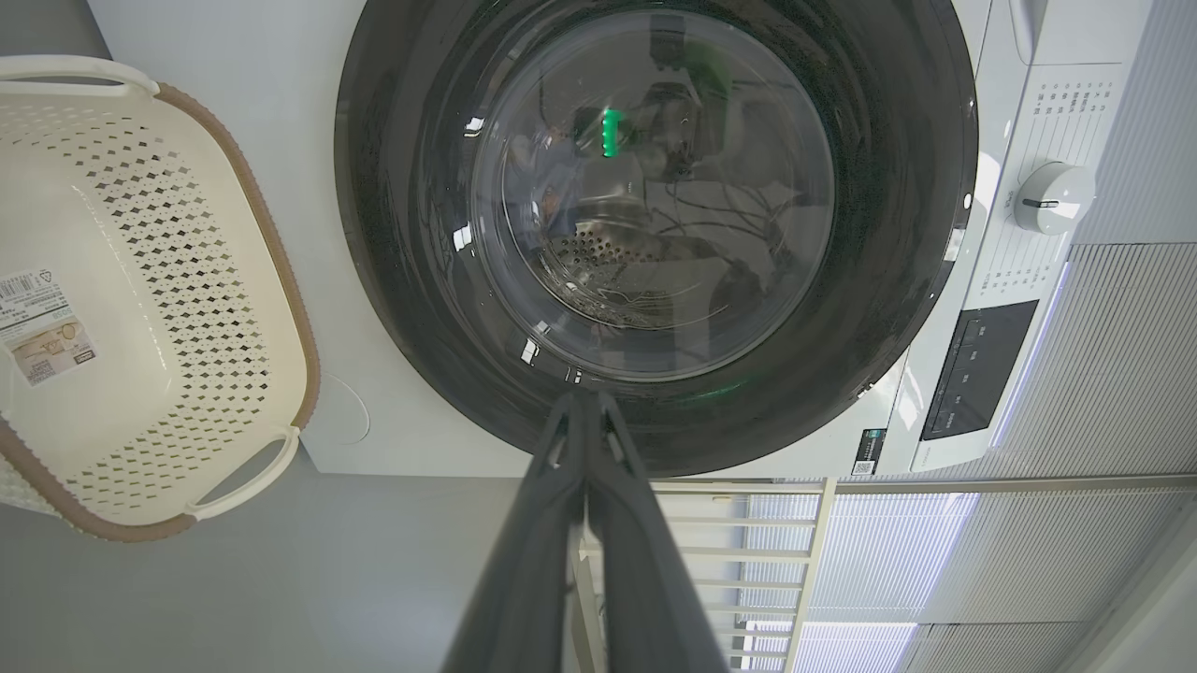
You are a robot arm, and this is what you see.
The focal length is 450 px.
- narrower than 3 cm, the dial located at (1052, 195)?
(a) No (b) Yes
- a
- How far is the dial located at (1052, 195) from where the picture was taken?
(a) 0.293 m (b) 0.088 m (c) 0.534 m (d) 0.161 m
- a
